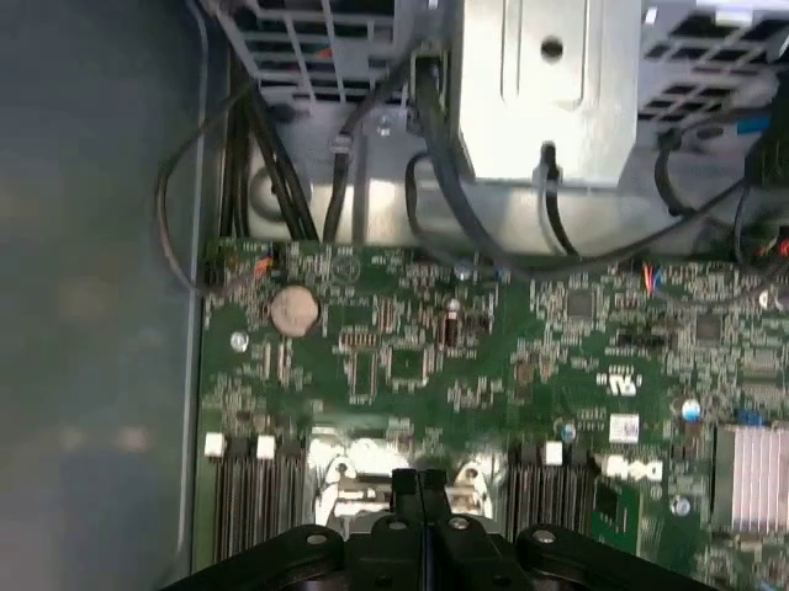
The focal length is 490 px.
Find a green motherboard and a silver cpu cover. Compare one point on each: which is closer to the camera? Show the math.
Green motherboard: at (598, 406), depth ≈ 21.2 cm
Silver cpu cover: at (546, 70), depth ≈ 13.0 cm
Depths: 13.0 < 21.2
Closer: silver cpu cover
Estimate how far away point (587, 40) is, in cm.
13.0
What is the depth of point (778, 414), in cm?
21.3
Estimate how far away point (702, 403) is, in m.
0.21
